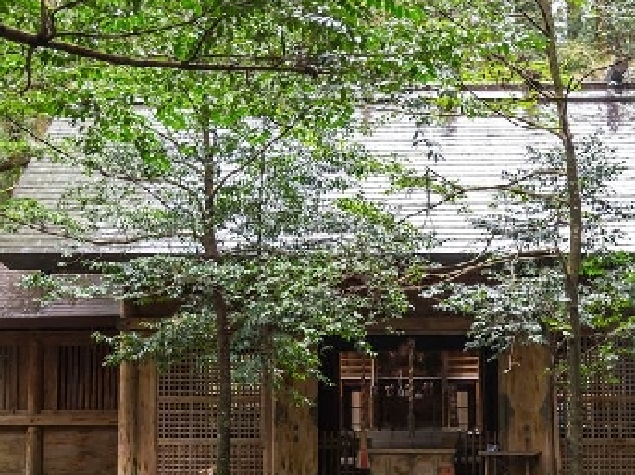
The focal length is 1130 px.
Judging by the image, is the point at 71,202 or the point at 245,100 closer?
the point at 245,100

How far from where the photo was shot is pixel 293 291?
29.8ft

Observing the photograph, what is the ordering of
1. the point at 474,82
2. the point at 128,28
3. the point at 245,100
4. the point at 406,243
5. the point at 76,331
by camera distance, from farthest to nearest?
the point at 76,331, the point at 474,82, the point at 406,243, the point at 245,100, the point at 128,28

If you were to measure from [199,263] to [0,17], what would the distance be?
14.0ft

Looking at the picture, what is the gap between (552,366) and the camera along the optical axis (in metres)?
10.8

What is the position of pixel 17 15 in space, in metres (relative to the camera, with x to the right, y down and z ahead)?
(-1.34, -0.99, 5.15)

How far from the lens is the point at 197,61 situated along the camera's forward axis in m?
5.33

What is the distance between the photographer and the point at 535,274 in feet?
32.6

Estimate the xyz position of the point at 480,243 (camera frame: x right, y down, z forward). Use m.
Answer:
(1.77, 0.06, 12.19)

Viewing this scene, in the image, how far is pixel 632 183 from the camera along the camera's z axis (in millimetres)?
13332

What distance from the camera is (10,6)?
5.08m

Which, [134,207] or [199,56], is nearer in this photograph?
[199,56]

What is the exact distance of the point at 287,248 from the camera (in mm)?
9676

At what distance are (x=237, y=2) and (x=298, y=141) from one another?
15.8 feet

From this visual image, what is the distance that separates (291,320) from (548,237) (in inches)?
90.1

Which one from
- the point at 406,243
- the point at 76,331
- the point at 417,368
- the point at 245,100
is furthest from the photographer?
the point at 417,368

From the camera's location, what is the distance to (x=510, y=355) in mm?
12342

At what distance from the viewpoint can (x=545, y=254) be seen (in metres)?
10.2

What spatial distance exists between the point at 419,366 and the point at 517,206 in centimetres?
736

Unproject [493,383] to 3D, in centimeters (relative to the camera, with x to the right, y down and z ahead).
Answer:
(250, 208, 1592)

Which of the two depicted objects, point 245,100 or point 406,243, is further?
point 406,243

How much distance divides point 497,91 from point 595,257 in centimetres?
661

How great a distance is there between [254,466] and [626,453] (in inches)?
164
